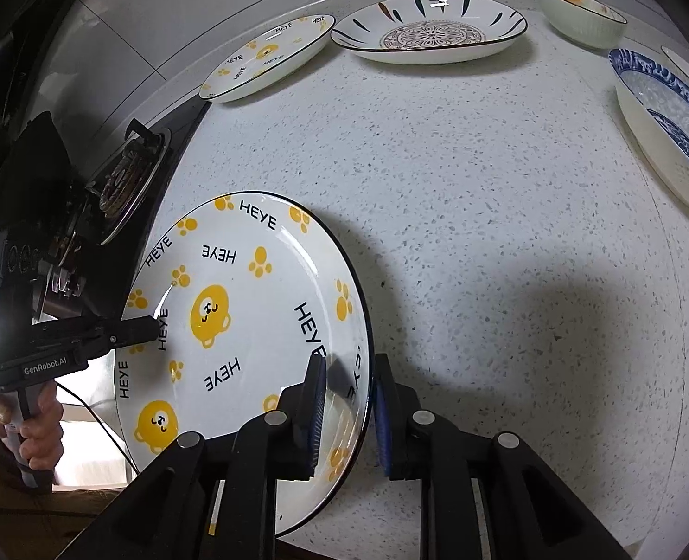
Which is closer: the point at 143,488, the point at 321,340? The point at 143,488
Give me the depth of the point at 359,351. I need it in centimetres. Roughly 11.4 centimeters
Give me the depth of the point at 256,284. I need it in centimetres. Roughly 16.5 centimeters
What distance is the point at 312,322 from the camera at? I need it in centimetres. Roughly 13.9 centimeters
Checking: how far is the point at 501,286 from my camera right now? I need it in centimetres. Roughly 12.4 centimeters
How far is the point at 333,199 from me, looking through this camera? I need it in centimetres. Roughly 17.7 centimeters
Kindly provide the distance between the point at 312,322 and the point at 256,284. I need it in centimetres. Roughly 4.9 centimeters
